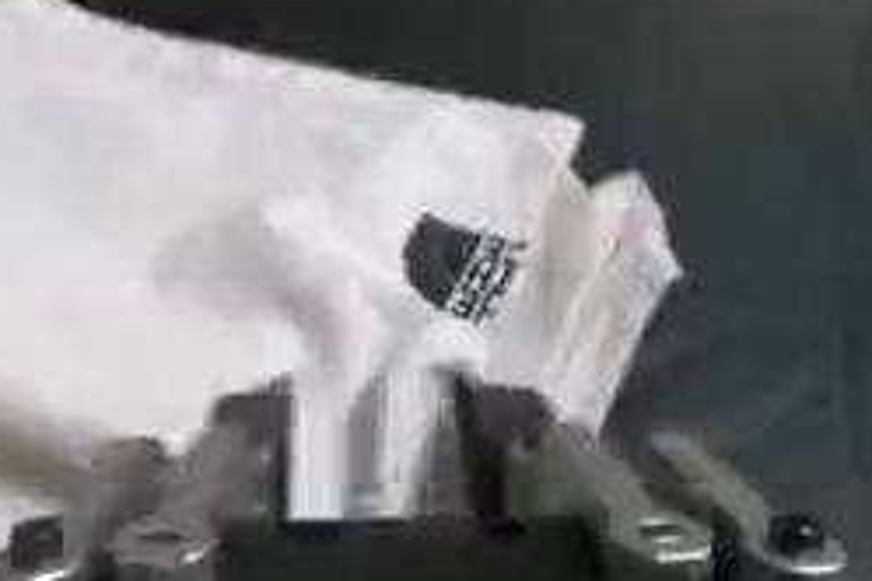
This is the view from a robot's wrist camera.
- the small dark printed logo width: 0.024 meters
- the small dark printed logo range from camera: 0.260 meters
